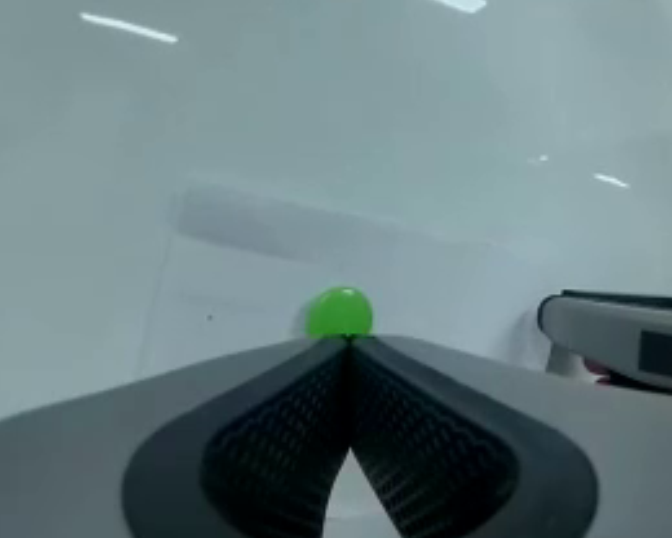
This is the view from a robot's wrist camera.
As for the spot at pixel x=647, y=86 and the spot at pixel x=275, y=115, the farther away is the spot at pixel x=647, y=86.
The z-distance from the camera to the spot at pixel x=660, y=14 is 9.9 inches.
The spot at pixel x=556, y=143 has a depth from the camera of 8.3 inches.
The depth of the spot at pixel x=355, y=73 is 6.1 inches.
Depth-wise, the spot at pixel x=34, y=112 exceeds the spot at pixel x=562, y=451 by 2.3 inches.
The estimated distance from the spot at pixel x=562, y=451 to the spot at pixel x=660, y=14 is 16.9 inches.
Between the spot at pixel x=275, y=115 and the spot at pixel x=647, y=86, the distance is 12.6 inches.
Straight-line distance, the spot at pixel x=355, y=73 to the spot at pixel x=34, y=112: 5.2 inches.
